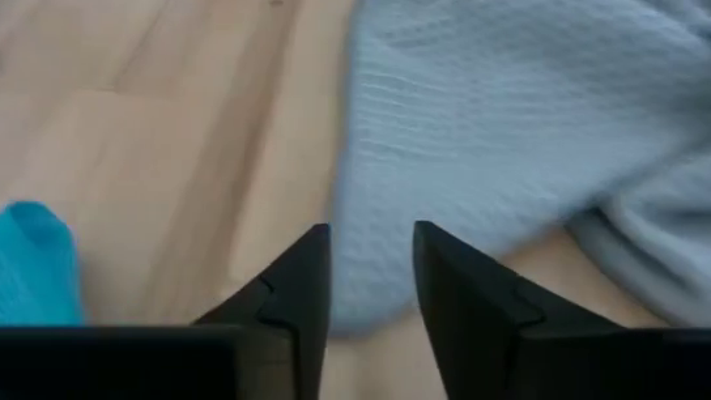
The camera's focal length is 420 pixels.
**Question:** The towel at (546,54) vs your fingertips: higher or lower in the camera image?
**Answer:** Higher.

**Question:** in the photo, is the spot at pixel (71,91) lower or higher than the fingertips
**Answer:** Higher.

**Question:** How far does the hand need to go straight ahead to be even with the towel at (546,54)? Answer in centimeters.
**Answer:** Approximately 9.4 cm.

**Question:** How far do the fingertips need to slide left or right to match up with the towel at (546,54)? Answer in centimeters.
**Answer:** 8.4 cm to the right.

